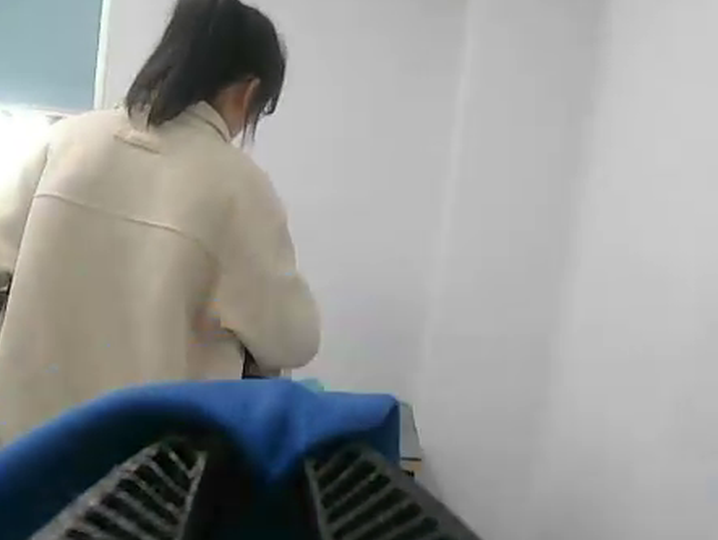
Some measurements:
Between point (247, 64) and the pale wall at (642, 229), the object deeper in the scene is the pale wall at (642, 229).
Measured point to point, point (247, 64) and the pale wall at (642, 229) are 76 cm apart.
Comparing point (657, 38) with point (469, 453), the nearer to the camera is point (657, 38).
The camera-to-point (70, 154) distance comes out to 105 cm.
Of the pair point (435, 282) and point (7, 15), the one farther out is point (7, 15).
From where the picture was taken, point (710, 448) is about 110 cm away.
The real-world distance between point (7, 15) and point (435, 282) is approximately 156 cm.
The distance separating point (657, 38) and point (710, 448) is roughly 75 cm.
